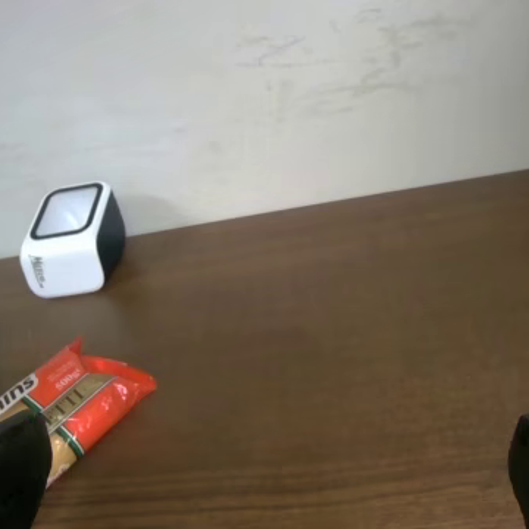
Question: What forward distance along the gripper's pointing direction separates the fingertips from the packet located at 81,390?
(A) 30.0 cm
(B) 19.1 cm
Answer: B

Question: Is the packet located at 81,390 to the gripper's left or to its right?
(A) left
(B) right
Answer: A

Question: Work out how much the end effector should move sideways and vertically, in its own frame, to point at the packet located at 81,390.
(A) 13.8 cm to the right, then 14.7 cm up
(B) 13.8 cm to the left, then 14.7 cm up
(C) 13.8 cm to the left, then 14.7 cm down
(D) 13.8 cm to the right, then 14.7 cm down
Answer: C

